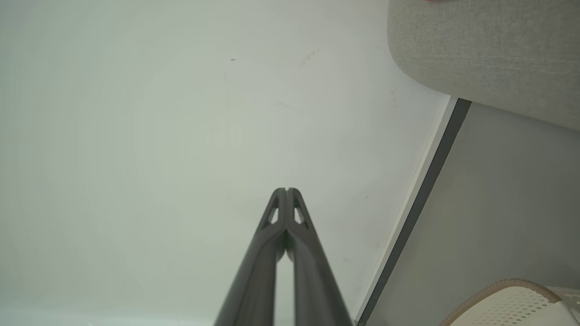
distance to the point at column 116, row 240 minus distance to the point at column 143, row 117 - 17.9 centimeters
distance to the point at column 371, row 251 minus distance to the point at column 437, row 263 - 13.3 centimeters
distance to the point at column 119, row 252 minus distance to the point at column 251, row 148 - 15.8 centimeters
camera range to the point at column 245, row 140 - 56.9 centimeters
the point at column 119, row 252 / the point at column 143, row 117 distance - 50.2 centimeters
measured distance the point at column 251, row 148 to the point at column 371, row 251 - 54.1 centimeters
